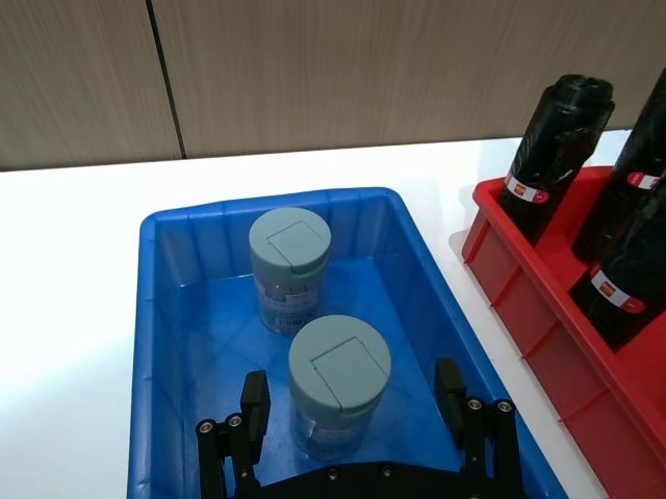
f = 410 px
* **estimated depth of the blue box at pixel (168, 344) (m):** 0.233
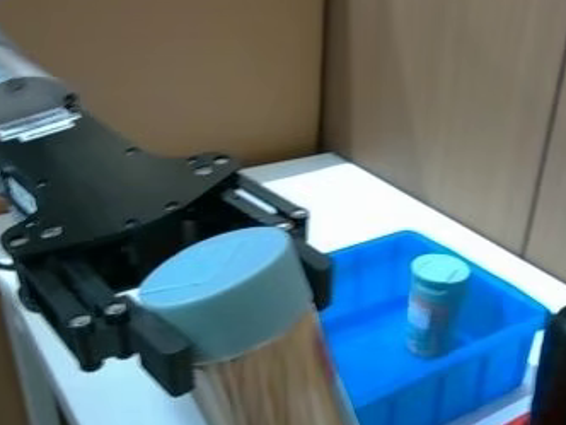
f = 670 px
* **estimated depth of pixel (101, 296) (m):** 0.202
